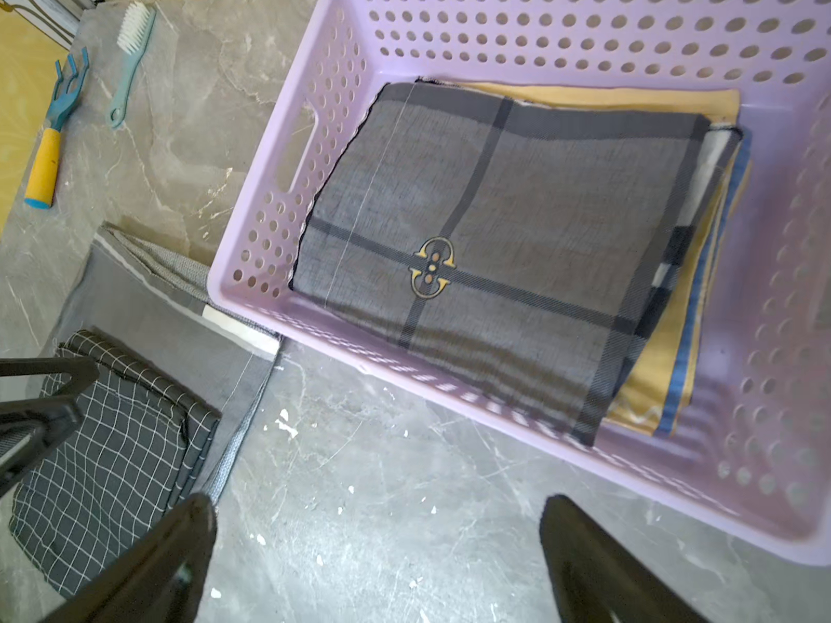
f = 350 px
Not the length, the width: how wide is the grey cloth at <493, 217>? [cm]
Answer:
approx. 21.8 centimetres
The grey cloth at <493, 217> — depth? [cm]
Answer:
approx. 23.9 centimetres
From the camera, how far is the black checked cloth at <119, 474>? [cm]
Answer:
approx. 32.2 centimetres
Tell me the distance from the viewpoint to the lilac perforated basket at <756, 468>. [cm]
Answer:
approx. 17.2 centimetres
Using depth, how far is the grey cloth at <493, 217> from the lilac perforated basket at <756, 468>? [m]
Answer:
approx. 0.182 metres
